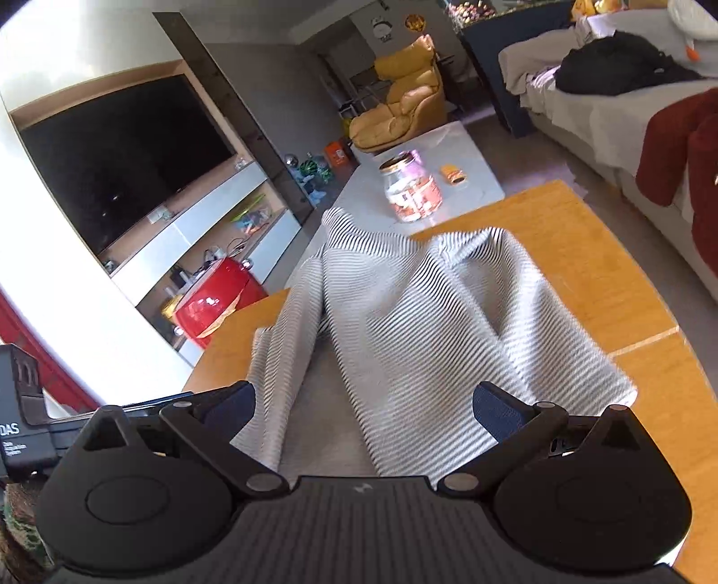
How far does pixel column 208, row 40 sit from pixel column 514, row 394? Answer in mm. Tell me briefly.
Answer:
Pixel column 208, row 40 lies at a distance from pixel column 514, row 394 of about 4352 mm.
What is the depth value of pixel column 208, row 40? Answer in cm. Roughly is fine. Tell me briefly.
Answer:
Along the camera's viewing axis, pixel column 208, row 40 is 262 cm out.
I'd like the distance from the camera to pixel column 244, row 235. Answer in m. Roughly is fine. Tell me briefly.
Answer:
In camera coordinates, pixel column 244, row 235 has a depth of 2.59 m.
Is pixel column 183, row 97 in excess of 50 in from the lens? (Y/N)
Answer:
Y
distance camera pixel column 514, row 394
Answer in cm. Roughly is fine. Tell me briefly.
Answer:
Pixel column 514, row 394 has a depth from the camera of 16 cm.
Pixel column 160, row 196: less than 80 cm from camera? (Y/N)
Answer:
N
